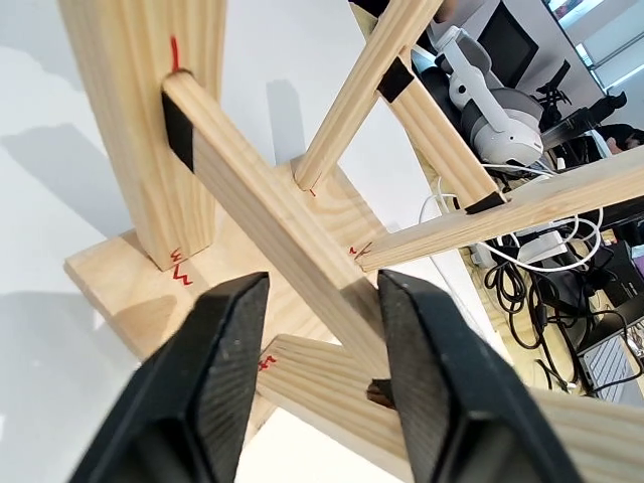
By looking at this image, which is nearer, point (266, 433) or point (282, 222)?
point (282, 222)

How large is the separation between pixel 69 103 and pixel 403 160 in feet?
1.24

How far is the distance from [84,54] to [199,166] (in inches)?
1.67

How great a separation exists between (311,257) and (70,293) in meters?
0.15

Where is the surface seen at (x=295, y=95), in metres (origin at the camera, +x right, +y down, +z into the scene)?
(-0.030, -0.190, 0.354)

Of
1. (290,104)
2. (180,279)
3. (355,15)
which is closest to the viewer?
(180,279)

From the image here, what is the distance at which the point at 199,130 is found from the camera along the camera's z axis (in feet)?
0.31

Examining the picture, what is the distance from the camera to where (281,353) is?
0.19 metres

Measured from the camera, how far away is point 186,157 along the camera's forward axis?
110 millimetres

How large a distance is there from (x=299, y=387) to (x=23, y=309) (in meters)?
0.15

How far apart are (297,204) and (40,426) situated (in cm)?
16.7

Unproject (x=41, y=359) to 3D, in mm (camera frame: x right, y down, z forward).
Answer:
(-142, 51, 153)

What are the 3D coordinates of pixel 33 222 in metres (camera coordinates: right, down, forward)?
(-0.162, -0.020, 0.171)

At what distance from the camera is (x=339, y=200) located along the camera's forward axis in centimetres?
29.8

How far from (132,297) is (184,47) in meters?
0.14

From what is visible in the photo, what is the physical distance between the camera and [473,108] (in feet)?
1.80

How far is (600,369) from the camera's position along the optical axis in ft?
1.92

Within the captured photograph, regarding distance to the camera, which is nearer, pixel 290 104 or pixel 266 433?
pixel 266 433

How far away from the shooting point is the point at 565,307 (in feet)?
1.96

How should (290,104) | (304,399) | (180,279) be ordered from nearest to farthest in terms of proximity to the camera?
(304,399) < (180,279) < (290,104)

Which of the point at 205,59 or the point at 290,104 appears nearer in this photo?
the point at 205,59

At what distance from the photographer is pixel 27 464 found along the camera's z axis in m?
0.14

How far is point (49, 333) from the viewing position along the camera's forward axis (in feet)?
0.52
